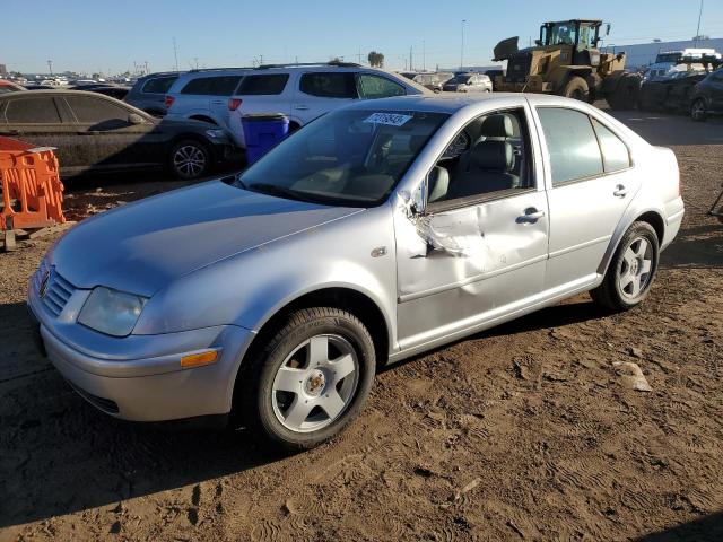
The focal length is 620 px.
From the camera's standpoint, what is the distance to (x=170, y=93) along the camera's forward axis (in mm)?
11914

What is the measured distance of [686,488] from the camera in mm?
2676

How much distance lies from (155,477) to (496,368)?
2.03m

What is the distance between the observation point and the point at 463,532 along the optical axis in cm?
242

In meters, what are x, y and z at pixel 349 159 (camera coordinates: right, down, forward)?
(-0.07, -0.66, 3.64)

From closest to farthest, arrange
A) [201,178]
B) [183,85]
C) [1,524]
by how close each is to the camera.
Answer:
[1,524], [201,178], [183,85]

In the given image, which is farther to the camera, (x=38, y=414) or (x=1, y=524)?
(x=38, y=414)

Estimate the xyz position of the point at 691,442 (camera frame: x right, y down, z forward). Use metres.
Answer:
(1.61, 0.83, 3.01)

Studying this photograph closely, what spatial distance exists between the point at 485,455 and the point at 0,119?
8172mm

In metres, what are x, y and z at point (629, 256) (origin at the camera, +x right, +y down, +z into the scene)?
(1.94, -0.10, 4.46)

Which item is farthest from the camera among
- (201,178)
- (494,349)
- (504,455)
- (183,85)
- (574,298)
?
(183,85)

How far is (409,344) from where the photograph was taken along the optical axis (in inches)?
126

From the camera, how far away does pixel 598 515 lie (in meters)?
2.52

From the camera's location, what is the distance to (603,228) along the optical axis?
4117 mm

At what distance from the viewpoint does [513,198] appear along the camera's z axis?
141 inches

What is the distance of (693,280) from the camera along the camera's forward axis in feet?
17.3

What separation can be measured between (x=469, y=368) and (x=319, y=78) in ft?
25.8

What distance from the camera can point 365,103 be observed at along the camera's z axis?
4082 mm

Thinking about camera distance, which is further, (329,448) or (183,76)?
(183,76)

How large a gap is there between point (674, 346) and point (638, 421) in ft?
3.64

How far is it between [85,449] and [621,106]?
25488 millimetres

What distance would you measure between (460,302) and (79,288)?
6.22 feet

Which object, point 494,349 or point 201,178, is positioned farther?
point 201,178
